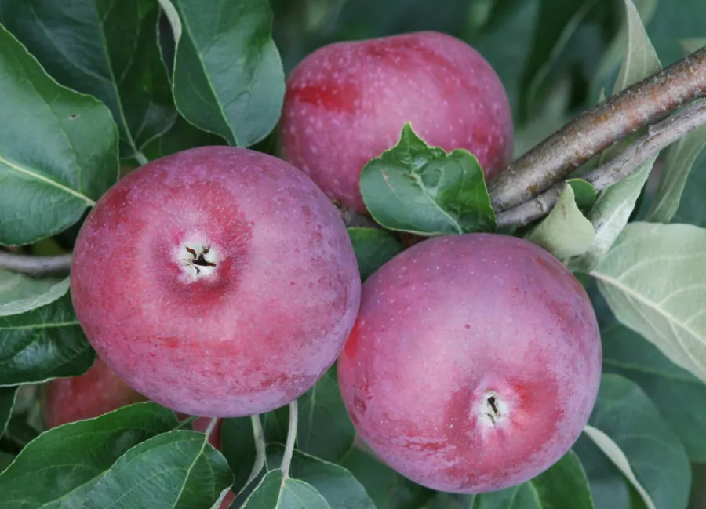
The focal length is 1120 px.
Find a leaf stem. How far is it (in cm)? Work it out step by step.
Location: (290, 439)
Endpoints: (285, 478), (295, 399)
Apparent size = sqrt((295 - 285)^2 + (478 - 399)^2) = 80 px
Real size ≈ 2.3 cm
Depth = focal length * real size / apparent size = 1120 * 2.3 / 80 = 32.2 cm
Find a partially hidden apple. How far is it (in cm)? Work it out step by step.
Location: (216, 281)
Endpoints: (75, 252), (355, 311)
Apparent size = sqrt((355 - 75)^2 + (311 - 252)^2) = 286 px
Real size ≈ 7.2 cm
Depth = focal length * real size / apparent size = 1120 * 7.2 / 286 = 28.2 cm
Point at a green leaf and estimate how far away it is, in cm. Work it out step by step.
Location: (426, 190)
Endpoints: (362, 172), (492, 209)
Apparent size = sqrt((492 - 362)^2 + (209 - 172)^2) = 135 px
Real size ≈ 3.8 cm
Depth = focal length * real size / apparent size = 1120 * 3.8 / 135 = 31.5 cm
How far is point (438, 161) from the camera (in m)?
0.31
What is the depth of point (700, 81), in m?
0.30
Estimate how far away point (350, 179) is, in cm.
33.7
